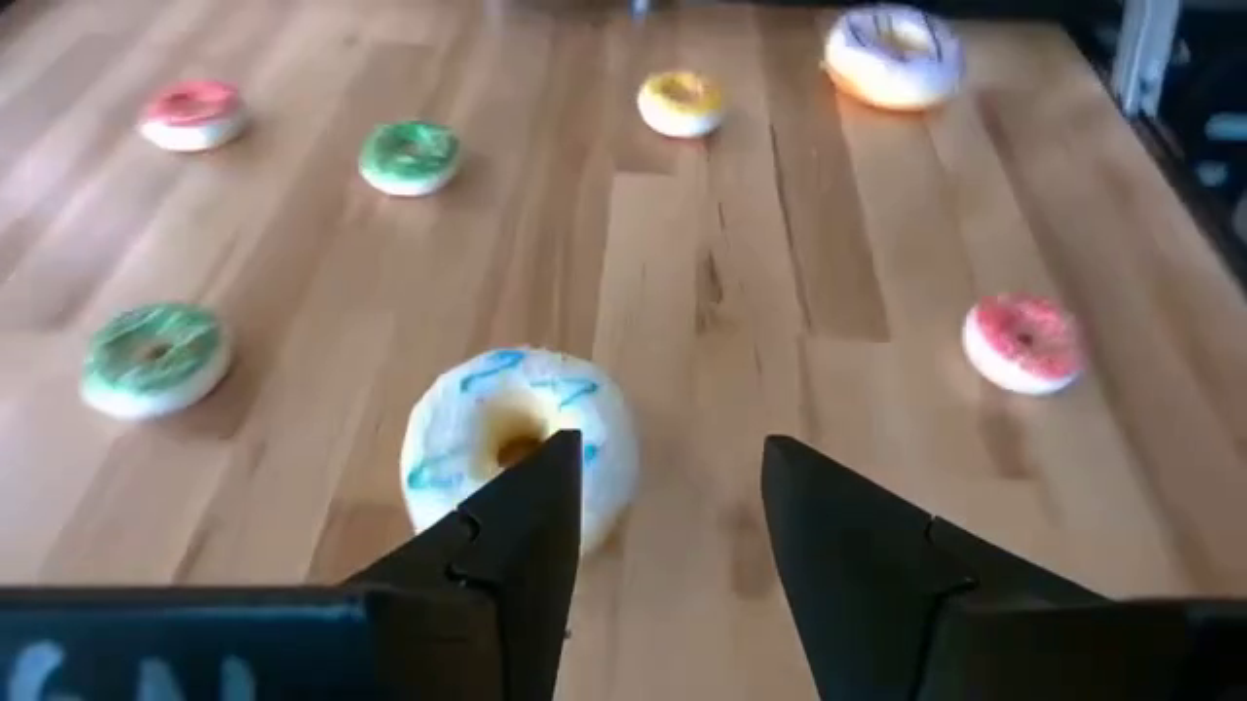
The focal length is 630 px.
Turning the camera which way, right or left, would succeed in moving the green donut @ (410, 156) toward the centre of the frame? Left
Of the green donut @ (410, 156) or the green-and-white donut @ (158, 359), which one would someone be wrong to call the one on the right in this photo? The green-and-white donut
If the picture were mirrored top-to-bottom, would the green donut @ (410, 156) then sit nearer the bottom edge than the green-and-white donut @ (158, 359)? Yes
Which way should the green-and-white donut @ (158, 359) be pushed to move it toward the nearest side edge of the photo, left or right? Left
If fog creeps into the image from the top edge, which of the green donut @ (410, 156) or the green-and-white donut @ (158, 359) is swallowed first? The green donut
